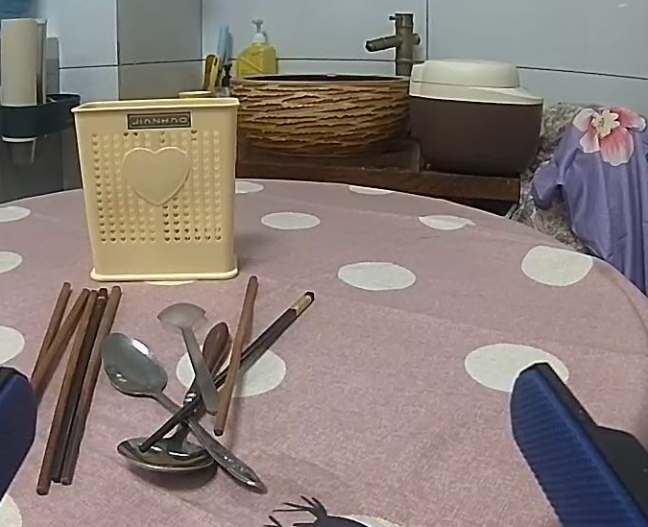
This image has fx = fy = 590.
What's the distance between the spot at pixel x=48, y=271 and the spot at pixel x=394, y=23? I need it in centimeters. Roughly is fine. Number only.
111
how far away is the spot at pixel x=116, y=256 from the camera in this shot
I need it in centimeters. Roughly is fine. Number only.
50
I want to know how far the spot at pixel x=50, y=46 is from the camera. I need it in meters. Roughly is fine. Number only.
1.12
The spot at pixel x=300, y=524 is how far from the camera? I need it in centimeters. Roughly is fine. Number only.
25
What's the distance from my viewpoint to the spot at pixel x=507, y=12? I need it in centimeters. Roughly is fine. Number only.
128
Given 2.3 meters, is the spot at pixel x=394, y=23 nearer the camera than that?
yes
